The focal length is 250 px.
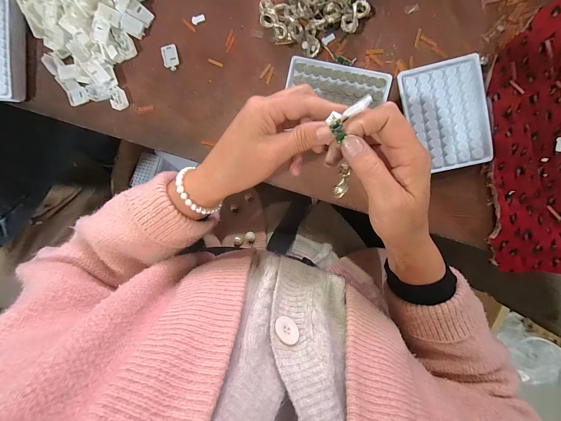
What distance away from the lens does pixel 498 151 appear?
0.313 m

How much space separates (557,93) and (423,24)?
18.1 cm

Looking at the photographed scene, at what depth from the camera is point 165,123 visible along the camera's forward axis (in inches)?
13.94

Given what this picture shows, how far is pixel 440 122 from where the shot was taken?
318 millimetres

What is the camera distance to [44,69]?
1.168ft

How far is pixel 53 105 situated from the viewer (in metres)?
0.367

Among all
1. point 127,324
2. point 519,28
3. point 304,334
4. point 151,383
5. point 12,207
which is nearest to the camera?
point 151,383

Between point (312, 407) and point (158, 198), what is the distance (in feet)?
0.716

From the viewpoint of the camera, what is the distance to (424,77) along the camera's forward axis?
1.035 ft

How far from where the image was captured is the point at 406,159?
19.8 cm

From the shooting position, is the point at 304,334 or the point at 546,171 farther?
the point at 546,171

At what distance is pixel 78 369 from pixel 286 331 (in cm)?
14.9

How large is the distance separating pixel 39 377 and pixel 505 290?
0.725m

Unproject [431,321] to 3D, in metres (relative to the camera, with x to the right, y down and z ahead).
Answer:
(0.159, 0.117, 0.267)

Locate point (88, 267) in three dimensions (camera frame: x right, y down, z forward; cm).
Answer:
(-20.7, 6.2, 27.2)

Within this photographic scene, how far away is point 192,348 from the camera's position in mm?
188

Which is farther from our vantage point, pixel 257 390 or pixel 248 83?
pixel 248 83

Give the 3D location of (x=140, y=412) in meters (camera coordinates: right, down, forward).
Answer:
(-0.085, 0.122, 0.152)

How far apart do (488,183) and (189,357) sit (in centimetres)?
38.9

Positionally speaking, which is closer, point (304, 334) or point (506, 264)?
point (304, 334)

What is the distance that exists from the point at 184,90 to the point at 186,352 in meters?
0.324

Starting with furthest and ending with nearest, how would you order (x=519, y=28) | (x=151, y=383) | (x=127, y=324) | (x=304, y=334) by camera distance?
(x=519, y=28)
(x=304, y=334)
(x=127, y=324)
(x=151, y=383)

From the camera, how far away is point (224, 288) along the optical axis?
238mm
